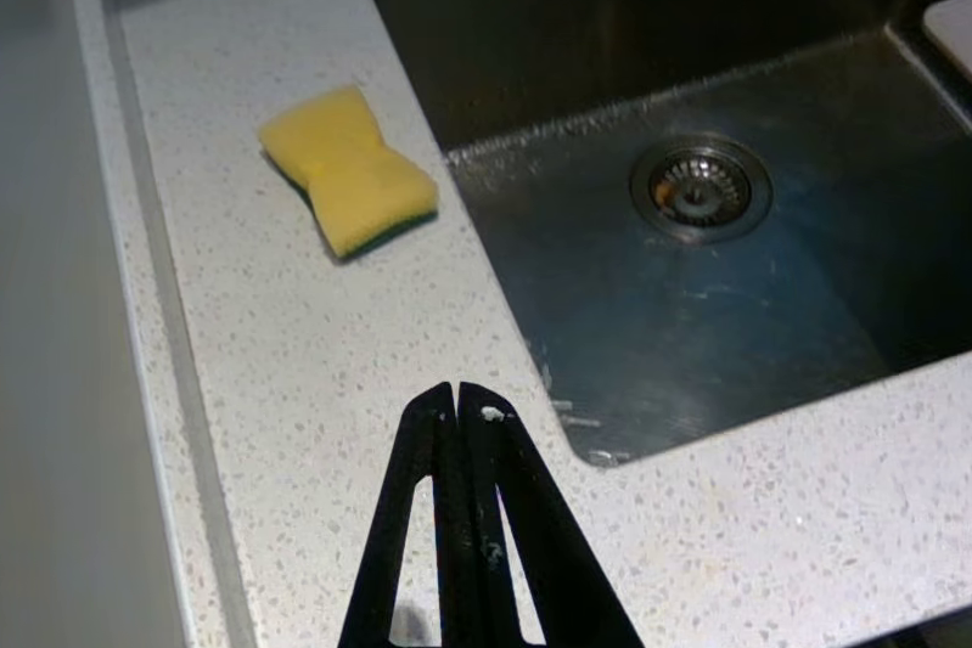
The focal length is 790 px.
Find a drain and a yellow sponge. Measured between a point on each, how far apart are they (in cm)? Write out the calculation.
Drain: at (698, 179), depth ~ 67.8 cm
Yellow sponge: at (369, 189), depth ~ 38.6 cm
Gap across the image ~ 28.9 cm
Depth gap = 67.8 - 38.6 = 29.2 cm
Total distance = sqrt(gap across the image**2 + depth gap**2) = sqrt(28.9**2 + 29.2**2) = 41.1 cm
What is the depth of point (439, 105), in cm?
66.1
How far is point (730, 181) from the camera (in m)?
0.673
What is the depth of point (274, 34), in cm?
47.3
